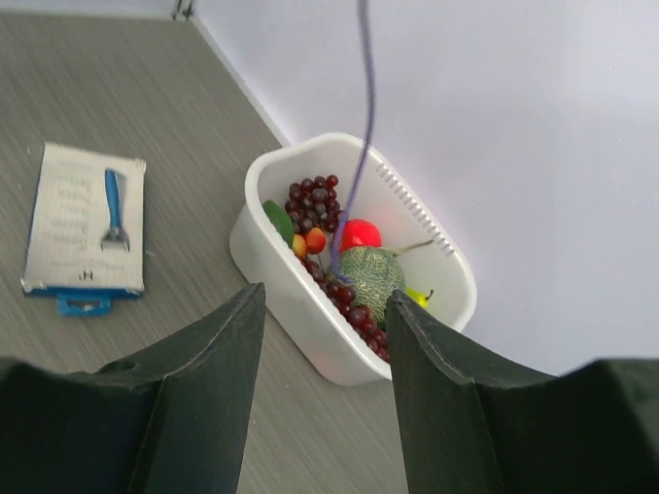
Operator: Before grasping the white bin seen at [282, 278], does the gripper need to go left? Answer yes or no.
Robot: yes
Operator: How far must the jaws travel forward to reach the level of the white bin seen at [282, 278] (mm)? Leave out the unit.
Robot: 204
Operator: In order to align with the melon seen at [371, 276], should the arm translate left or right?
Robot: right
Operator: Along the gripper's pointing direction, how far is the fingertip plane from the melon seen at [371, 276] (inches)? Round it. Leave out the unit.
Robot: 9
